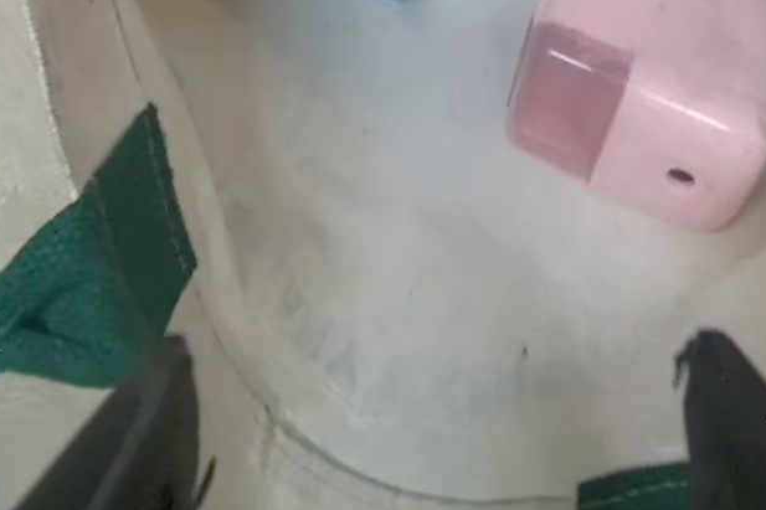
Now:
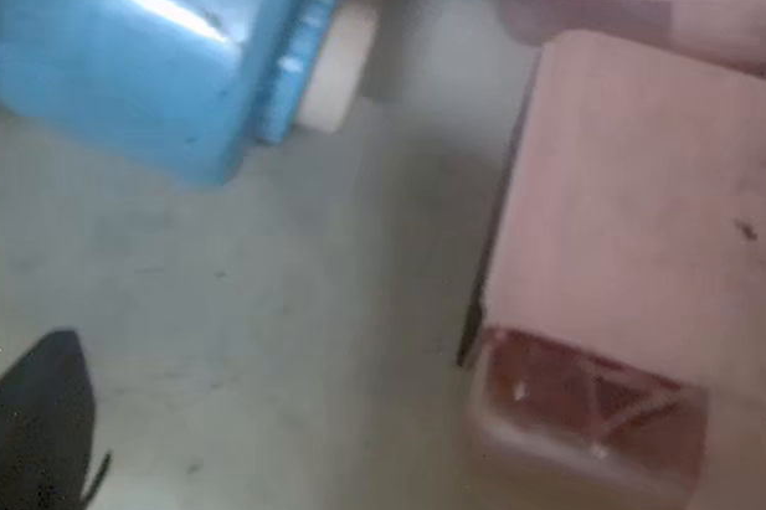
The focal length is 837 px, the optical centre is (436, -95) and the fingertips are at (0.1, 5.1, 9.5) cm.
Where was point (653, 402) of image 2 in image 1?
[610, 56]
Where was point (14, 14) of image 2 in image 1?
out of view
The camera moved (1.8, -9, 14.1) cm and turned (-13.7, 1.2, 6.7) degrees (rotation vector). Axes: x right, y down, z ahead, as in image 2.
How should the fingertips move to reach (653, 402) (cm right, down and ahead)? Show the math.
Same point in image 1: (610, 56)
Lens distortion: small
With the camera's turn undone = (610, 56) rotated by (13.7, -1.2, -6.7) degrees = (594, -166)
Disparity in y = -166 - 402 = -568 px
Pixels from centre = -166 - (-95) = -71 px
Depth = (focal length × move down - pixels from centre × move ahead) / disparity = (837 × (-9) - (-71) × 14.1) / (-568) = (-7533 - (-1001.1)) / (-568) = -6531.9 / (-568) = 11.5 cm
Right of the camera ≈ 3.0 cm
Down from the camera ≈ 6.4 cm
From the fingertips = (right, down, depth) - fingertips = (3.0, 6.4, 11.5) - (0.1, 5.1, 9.5) = (2.9, 1.3, 2.0) cm
Between the fingers? no
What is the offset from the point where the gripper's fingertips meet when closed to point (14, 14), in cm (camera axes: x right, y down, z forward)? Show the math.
Same point in image 1: out of view, so can't triangulate
Estimated depth ≈ 13.5 cm
Right of the camera ≈ -6.8 cm
Down from the camera ≈ 1.6 cm
From the fingertips = (right, down, depth) - fingertips = (-6.8, 1.6, 13.5) - (0.1, 5.1, 9.5) = (-6.9, -3.5, 4.0) cm
Between the fingers? no
